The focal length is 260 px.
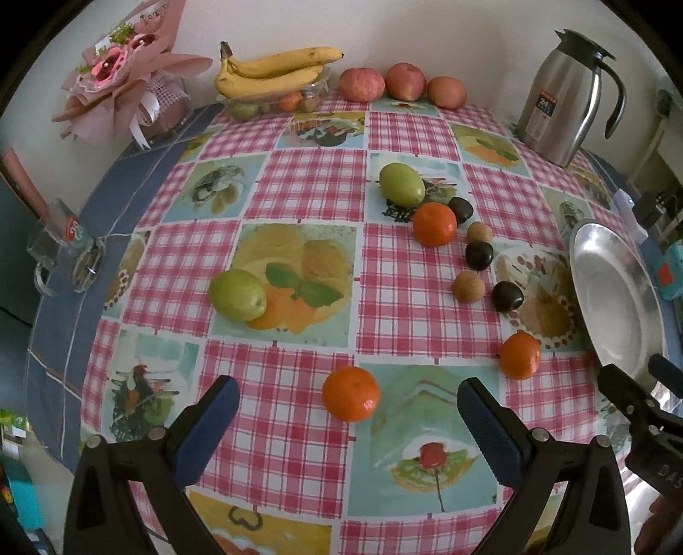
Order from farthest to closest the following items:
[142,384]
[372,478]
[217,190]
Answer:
1. [217,190]
2. [142,384]
3. [372,478]

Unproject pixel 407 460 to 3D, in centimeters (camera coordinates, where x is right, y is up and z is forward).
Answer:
(4.1, -10.9, 15.2)

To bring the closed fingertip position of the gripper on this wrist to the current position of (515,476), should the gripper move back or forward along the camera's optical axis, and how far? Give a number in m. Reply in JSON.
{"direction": "back", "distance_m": 0.078}

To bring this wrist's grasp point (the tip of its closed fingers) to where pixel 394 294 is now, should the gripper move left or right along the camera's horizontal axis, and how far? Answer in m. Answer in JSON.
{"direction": "right", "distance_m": 0.039}

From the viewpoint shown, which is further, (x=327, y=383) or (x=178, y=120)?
(x=178, y=120)

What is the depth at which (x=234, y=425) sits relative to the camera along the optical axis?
16.2cm

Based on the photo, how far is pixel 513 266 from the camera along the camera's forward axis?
0.710 feet

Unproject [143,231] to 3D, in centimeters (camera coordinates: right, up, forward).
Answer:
(-25.1, 8.5, 24.6)

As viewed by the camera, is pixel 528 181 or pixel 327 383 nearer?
pixel 327 383

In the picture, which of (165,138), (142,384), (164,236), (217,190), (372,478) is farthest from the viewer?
(165,138)

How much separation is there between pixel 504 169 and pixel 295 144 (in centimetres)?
28.3

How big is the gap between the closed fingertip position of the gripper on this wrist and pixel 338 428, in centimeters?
6.2

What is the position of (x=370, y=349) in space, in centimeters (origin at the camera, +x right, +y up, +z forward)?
(1.8, -3.6, 18.8)

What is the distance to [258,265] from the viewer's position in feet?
0.72

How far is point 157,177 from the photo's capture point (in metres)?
0.29

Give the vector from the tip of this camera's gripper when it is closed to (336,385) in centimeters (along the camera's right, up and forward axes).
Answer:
(-0.6, -1.6, 2.1)

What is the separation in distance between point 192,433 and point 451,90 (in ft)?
1.72

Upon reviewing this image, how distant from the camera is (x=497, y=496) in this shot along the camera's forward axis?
0.13m

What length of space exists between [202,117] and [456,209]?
0.51 meters

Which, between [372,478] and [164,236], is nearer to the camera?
[372,478]

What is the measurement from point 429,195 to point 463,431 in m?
0.23

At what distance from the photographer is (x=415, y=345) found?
188mm

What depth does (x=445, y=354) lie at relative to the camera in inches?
7.25

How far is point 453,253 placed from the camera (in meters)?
0.22

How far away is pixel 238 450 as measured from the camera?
0.15 metres

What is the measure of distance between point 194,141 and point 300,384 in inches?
16.56

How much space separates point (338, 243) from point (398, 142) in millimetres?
183
